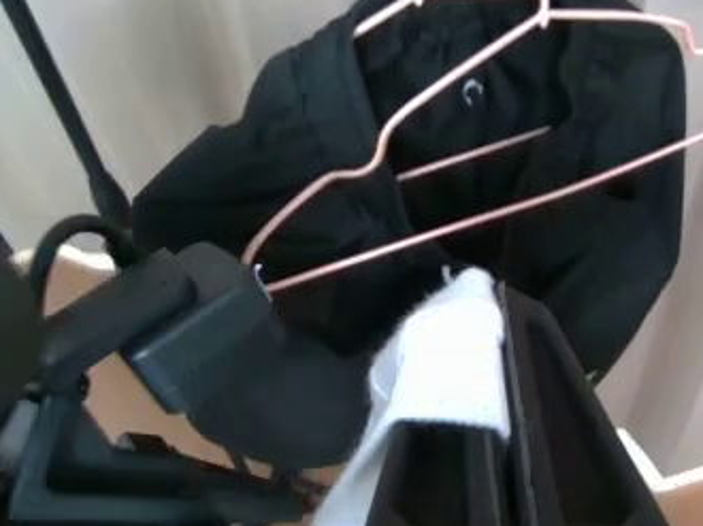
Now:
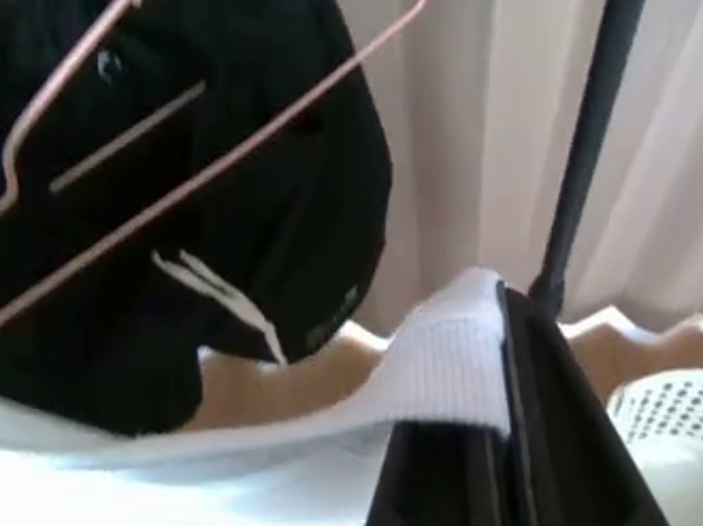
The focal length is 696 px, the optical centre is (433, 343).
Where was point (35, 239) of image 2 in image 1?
[367, 215]
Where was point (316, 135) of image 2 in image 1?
[624, 205]
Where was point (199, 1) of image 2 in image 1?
[574, 52]
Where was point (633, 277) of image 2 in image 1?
out of view
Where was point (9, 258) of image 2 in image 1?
[342, 224]
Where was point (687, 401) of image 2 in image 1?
out of view
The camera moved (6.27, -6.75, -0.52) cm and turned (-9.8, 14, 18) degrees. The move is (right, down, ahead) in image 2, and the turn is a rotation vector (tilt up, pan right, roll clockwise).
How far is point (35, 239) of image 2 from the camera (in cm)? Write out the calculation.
Same point in image 1: (367, 215)
Lens distortion: small
With the camera's turn undone = (367, 215) rotated by (9.8, -14, -18) degrees = (121, 134)
Parallax in y = 134 − 239 = -105 px
Pixels from centre = 134 − 343 = -209 px
Depth = (focal length × move down − pixels from centre × move ahead) / parallax = (696 × (-6.75) − (-209) × (-0.52)) / (-105) = (-4698 − 108.68) / (-105) = -4806.68 / (-105) = 45.8 cm
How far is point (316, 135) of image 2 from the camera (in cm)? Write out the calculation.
Same point in image 1: (624, 205)
Lens distortion: small
With the camera's turn undone = (624, 205) rotated by (9.8, -14, -18) degrees = (385, 55)
Parallax in y = 55 − 135 = -80 px
Pixels from centre = 55 − 343 = -288 px
Depth = (focal length × move down − pixels from centre × move ahead) / parallax = (696 × (-6.75) − (-288) × (-0.52)) / (-80) = (-4698 − 149.76) / (-80) = -4847.76 / (-80) = 60.6 cm
